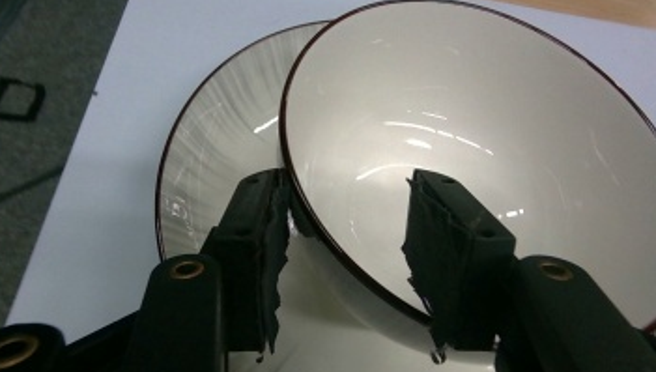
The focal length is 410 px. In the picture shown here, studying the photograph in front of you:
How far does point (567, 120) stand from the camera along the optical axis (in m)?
0.146

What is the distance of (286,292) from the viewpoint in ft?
0.474

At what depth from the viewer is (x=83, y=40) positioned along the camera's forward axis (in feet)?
3.177

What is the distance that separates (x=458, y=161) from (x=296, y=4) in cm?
13.4

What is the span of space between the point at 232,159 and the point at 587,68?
0.129 meters

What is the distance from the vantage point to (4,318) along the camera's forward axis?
25.74 inches

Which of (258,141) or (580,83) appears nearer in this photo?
(580,83)

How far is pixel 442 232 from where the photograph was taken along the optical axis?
84 mm

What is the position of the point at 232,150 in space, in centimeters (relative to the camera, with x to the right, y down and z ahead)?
(-3.8, -1.4, 16.0)

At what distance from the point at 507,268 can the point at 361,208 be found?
0.319 ft

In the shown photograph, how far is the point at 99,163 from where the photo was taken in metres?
0.162

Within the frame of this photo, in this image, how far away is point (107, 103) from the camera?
176 mm

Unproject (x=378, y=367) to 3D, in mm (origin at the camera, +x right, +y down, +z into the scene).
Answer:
(17, 62, 138)

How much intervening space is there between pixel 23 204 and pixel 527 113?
0.892 meters

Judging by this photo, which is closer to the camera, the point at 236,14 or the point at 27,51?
the point at 236,14

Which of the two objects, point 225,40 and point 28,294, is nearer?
point 28,294

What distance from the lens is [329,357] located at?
0.445 ft
